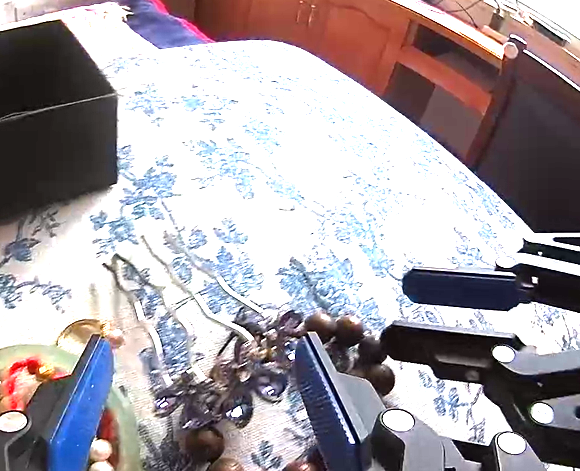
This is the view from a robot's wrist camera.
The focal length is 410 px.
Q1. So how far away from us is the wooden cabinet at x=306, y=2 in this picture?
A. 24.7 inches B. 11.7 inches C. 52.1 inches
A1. C

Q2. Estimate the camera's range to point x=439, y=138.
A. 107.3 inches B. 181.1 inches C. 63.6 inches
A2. C

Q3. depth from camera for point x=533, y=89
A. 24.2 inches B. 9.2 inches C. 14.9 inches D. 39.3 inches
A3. A

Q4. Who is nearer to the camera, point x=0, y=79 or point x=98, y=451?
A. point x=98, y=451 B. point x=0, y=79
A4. A

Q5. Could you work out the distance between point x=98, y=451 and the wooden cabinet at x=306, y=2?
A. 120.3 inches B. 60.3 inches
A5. B

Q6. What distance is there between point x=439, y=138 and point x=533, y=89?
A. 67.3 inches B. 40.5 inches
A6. B

